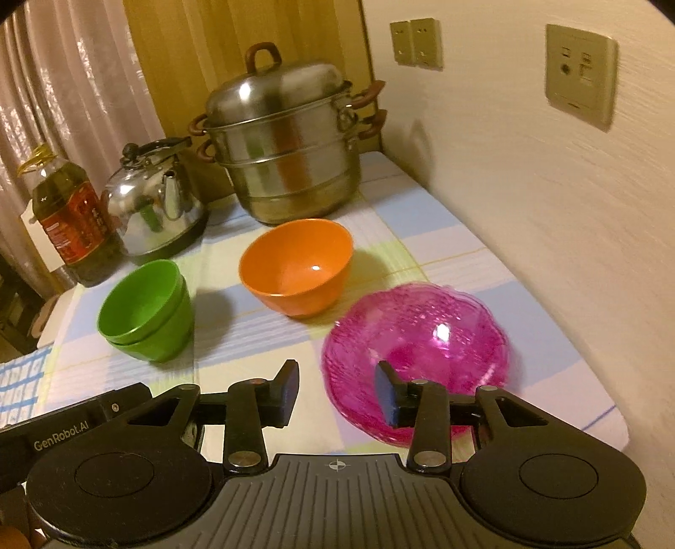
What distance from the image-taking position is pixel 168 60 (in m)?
0.481

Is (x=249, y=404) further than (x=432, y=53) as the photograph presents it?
No

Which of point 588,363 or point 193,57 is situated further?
point 193,57

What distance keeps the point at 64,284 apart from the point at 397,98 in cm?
206.5

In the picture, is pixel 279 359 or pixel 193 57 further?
pixel 193 57

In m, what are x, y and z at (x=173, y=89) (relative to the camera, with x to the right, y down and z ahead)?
(-0.364, -0.451, 0.532)

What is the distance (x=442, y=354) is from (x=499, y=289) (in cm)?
14.0

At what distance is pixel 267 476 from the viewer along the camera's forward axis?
0.170 ft

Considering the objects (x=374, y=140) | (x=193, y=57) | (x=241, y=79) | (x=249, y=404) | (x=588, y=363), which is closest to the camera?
(x=249, y=404)

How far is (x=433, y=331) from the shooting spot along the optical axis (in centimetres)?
34.7

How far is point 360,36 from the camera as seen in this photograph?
1.836ft

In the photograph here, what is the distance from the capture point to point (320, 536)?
0.038 metres

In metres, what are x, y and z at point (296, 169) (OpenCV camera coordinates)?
(-0.066, -0.203, 0.498)

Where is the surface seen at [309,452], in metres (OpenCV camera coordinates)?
(-0.027, 0.165, 0.293)

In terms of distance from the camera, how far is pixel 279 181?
0.510 meters

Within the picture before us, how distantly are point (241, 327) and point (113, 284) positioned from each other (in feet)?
1.327

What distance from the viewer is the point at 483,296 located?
39.0cm

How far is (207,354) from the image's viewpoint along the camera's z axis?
408mm

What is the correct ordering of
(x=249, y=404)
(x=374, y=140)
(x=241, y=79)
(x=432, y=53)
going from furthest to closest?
(x=374, y=140)
(x=241, y=79)
(x=432, y=53)
(x=249, y=404)

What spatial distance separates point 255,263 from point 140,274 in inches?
7.94

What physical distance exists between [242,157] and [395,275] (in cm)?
32.3

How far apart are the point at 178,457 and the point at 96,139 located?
1.842 m

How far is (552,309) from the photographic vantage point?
0.342 meters
